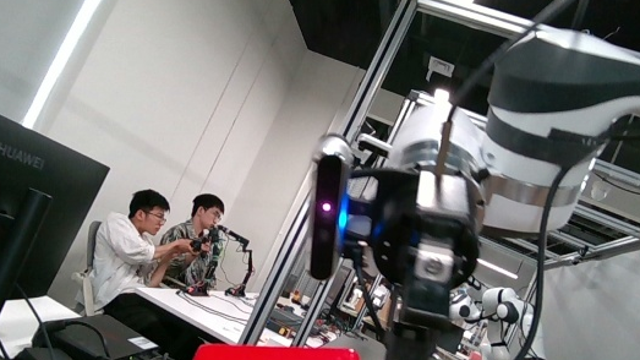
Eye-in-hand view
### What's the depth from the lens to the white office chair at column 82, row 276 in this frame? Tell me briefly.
I'd say 2.506 m.

